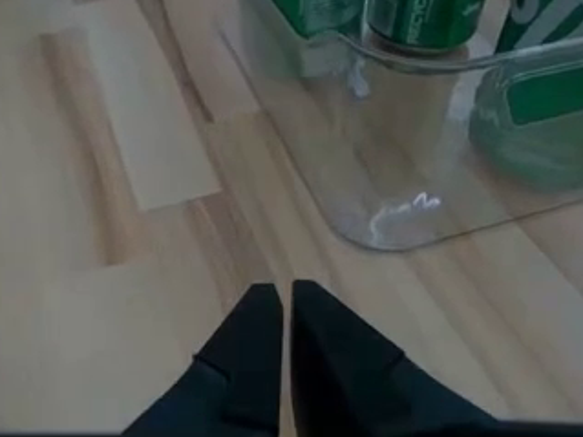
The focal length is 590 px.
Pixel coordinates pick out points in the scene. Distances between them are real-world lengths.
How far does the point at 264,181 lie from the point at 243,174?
1.1 centimetres

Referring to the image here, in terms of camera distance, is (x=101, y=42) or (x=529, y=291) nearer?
(x=529, y=291)

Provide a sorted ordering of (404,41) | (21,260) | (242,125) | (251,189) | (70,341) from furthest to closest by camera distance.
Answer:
(404,41) > (242,125) > (251,189) > (21,260) > (70,341)

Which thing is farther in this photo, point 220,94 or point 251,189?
point 220,94

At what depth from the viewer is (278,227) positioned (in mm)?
276

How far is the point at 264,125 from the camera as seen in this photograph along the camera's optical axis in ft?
1.055

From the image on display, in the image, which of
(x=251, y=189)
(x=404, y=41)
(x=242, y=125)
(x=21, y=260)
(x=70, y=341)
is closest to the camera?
(x=70, y=341)

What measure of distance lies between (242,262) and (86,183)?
9.2 cm

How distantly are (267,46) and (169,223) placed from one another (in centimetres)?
13.0

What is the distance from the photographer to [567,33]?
232mm

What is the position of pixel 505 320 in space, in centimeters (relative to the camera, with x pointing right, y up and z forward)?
(8.4, -4.1, 24.9)

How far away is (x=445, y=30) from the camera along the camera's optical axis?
35.0 cm

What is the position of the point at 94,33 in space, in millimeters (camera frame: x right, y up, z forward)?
(-130, 121, 375)

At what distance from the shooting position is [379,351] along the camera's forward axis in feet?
0.257

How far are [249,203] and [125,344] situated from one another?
0.296 ft

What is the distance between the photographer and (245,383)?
68 mm

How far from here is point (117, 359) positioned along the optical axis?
0.227 metres

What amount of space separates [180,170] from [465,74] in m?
0.148

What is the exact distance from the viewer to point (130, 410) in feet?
0.704

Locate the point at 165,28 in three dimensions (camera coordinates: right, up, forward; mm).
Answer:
(-83, 125, 381)

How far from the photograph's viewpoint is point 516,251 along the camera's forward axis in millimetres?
273

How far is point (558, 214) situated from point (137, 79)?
23.5cm

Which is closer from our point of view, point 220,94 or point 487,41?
point 220,94
